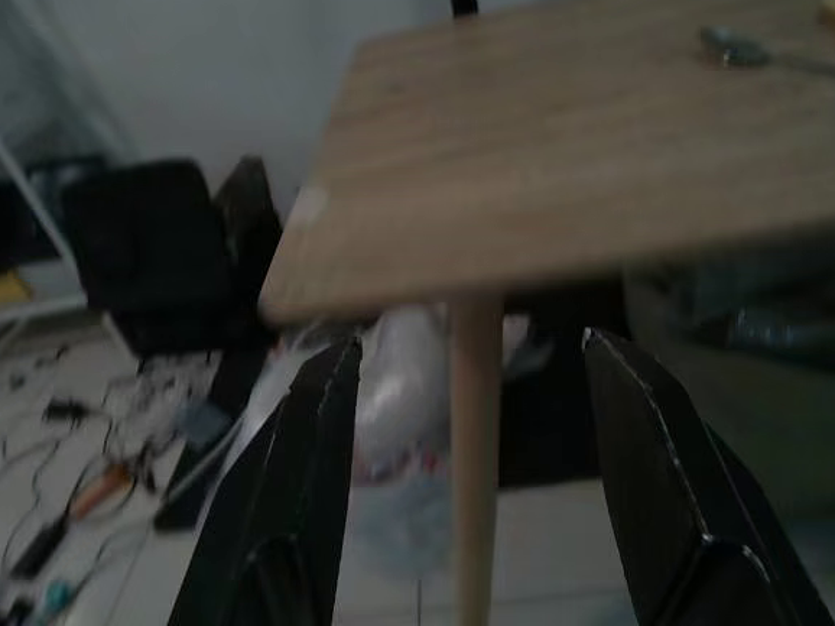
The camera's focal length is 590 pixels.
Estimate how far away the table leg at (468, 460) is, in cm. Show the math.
Actual size ≈ 4.2 cm
Endpoints: (452, 460), (497, 460)
Size in the image = 497 - 452 = 45 px
Distance = focal length · actual size / size in the image = 590 · 4.2 / 45 = 55.1 cm
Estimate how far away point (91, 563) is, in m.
0.993
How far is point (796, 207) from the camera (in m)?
0.303
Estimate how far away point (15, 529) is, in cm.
108.1
